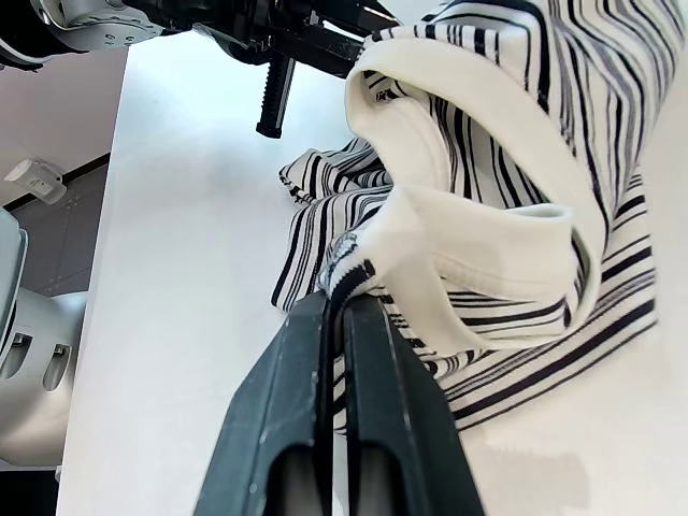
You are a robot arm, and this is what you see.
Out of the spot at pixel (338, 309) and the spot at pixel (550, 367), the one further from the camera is the spot at pixel (550, 367).
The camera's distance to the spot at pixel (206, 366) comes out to 195 millimetres.
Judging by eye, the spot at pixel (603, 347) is 128 millimetres from the camera.
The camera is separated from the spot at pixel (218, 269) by 225 millimetres.
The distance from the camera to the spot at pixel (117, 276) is 256 millimetres.
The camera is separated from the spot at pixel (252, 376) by 66 millimetres.
